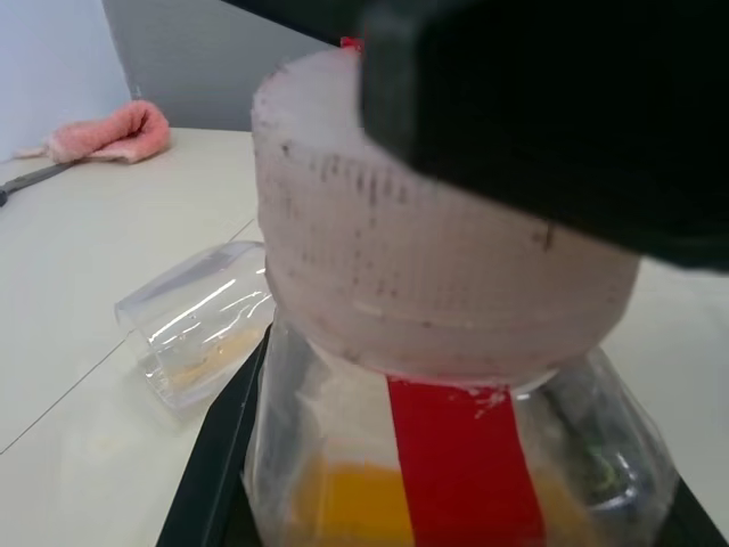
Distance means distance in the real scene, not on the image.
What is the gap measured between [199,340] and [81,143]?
1.775 feet

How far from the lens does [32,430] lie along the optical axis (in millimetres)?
239

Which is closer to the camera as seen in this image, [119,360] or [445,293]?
[445,293]

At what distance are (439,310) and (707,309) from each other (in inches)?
11.18

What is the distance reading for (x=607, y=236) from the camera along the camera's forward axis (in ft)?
0.208

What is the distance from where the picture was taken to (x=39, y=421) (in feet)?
0.801

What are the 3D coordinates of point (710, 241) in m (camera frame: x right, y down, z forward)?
(0.038, -0.004, 0.049)

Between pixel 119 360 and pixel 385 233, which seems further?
pixel 119 360

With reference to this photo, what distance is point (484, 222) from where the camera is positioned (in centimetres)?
6.8

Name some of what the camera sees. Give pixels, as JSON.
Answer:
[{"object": "orange drink", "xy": [353, 506]}, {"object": "wine glass", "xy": [206, 325]}]

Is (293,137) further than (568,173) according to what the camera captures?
Yes

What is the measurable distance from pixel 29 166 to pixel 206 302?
58.8 centimetres

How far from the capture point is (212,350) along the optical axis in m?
0.231

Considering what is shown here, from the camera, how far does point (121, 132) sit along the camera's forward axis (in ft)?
2.127

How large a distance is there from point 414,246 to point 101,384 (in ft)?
0.859

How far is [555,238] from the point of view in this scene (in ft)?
0.239

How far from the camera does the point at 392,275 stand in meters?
0.074

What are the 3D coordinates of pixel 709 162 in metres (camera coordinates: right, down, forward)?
(0.035, -0.012, 0.046)
